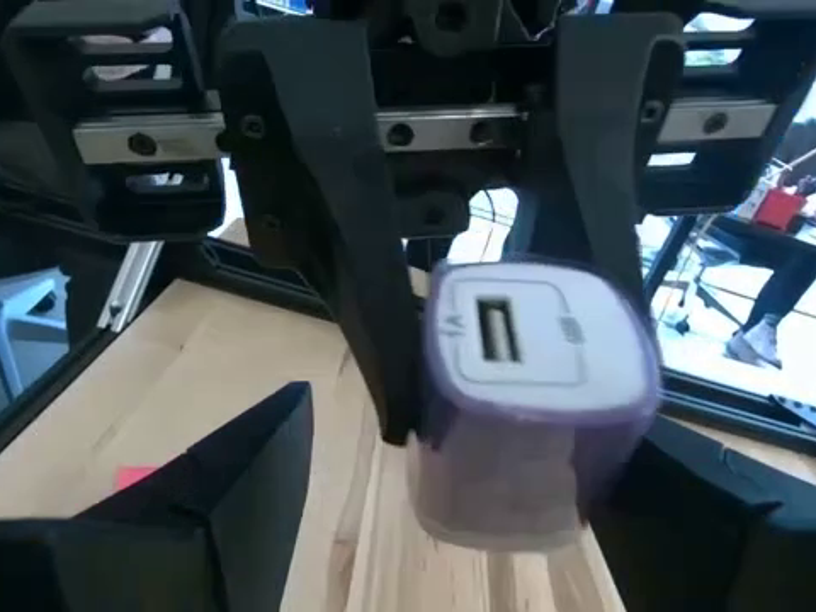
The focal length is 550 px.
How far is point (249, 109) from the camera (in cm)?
11.2
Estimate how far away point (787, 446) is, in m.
0.603
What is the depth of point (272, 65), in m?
0.104
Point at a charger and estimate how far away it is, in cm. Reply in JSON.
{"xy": [541, 349], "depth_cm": 6.8}
